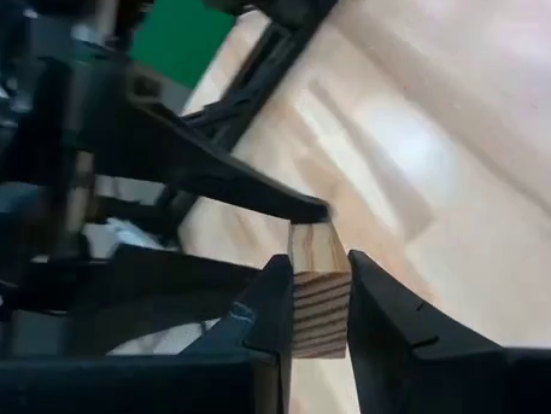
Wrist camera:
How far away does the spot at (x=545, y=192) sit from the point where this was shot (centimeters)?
around 25.9 cm

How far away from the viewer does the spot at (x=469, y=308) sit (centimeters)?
around 28.2 cm

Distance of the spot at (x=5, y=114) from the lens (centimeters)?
around 10.9 cm

